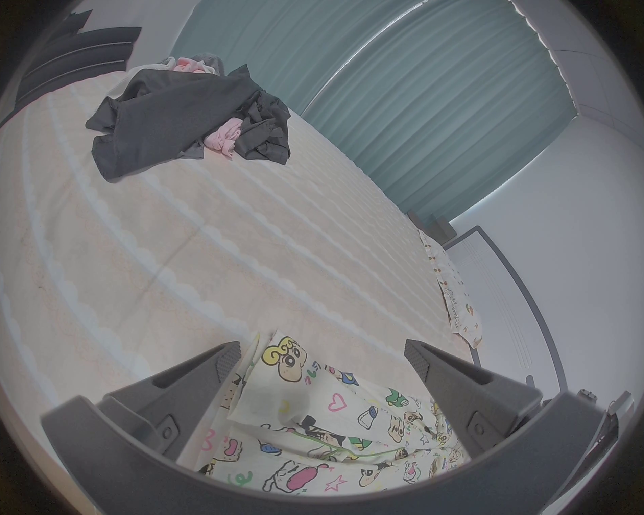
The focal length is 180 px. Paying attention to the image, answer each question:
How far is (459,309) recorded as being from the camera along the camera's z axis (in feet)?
2.16

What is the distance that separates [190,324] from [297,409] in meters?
0.12

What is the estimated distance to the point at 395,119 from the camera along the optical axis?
3.512ft

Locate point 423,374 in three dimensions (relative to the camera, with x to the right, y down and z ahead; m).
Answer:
(0.051, 0.059, 0.071)

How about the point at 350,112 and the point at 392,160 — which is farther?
the point at 392,160

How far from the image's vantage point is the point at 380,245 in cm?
52.2

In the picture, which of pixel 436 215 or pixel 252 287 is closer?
pixel 252 287

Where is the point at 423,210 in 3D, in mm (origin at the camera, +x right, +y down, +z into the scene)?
(1005, -466, 1554)

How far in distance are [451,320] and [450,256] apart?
86.8 cm

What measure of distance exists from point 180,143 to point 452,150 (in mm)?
1758

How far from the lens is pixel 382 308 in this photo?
1.119ft

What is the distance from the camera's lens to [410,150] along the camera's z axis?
47.69 inches

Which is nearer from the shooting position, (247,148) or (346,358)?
(346,358)

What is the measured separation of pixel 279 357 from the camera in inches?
5.31

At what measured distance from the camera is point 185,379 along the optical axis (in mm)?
44

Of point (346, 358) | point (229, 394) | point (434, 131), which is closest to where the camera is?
point (229, 394)

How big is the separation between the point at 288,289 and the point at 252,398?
0.441 ft

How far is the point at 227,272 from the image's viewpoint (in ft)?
0.58

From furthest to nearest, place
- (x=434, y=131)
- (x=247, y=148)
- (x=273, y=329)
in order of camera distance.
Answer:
(x=434, y=131), (x=247, y=148), (x=273, y=329)

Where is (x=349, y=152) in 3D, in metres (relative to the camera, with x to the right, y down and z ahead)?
(0.226, -0.870, 1.309)

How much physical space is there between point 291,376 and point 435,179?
1779 millimetres

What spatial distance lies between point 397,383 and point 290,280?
0.855 ft

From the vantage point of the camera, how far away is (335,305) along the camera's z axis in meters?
0.26
